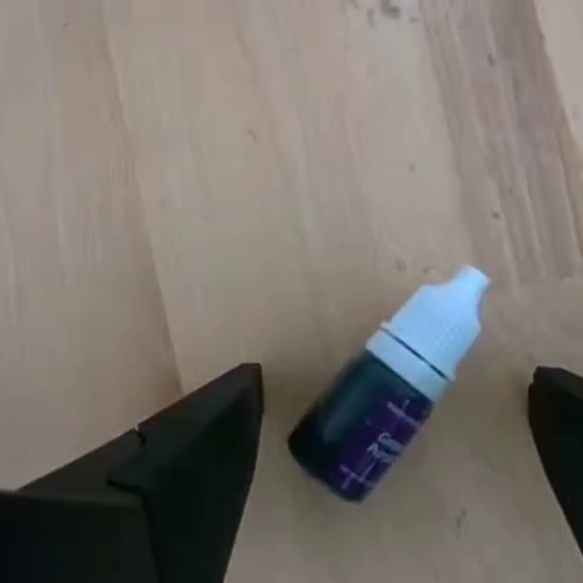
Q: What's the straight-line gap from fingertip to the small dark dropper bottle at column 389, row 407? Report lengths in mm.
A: 12 mm
